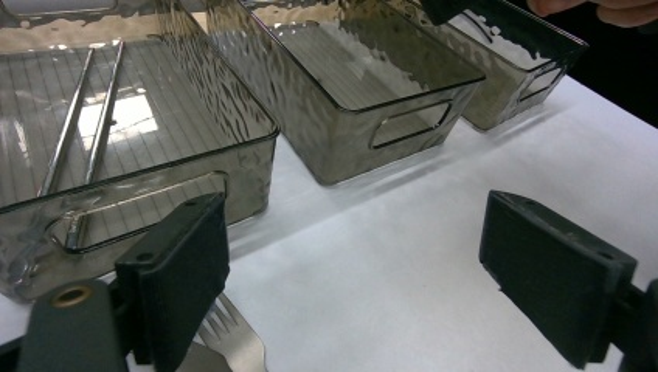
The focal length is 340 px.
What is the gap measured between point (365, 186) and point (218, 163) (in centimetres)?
13.6

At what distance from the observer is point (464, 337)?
0.694 feet

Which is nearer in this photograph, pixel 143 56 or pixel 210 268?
pixel 210 268

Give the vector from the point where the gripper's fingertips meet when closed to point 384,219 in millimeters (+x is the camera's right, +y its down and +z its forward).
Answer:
(33, 18, 147)

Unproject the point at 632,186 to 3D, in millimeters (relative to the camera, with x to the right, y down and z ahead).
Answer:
(320, 1, 353)

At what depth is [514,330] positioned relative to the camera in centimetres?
22.1

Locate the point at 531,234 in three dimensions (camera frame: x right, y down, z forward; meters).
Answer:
(0.047, 0.011, 0.078)

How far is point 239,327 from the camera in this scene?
0.622 feet

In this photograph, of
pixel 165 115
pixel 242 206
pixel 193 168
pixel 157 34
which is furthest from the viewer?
pixel 157 34

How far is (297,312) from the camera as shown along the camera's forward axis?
0.661 feet

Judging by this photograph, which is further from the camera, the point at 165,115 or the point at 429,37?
the point at 429,37

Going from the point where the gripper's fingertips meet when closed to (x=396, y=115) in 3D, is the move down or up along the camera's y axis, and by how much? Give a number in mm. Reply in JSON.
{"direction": "up", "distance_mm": 59}

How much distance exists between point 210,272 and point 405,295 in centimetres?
16.6

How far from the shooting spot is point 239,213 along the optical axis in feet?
0.739

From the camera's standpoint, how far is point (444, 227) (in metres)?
0.267

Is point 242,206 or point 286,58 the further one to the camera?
point 286,58

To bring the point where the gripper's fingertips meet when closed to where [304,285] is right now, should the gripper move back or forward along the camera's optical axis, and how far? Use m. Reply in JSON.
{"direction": "forward", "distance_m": 0.100}

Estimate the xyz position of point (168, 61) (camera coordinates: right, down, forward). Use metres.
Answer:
(-0.161, -0.125, 0.335)

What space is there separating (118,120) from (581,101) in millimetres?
553

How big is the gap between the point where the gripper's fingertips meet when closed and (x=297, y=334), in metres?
0.115

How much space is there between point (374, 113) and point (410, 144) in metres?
0.080

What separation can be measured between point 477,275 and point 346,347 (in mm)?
113

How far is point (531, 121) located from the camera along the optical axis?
15.71 inches

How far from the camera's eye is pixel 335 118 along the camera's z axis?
0.220m

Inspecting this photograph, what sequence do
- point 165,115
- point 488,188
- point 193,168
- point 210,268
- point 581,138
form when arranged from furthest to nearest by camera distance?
point 581,138, point 488,188, point 165,115, point 193,168, point 210,268

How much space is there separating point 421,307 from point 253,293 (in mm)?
108

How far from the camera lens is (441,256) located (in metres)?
0.248
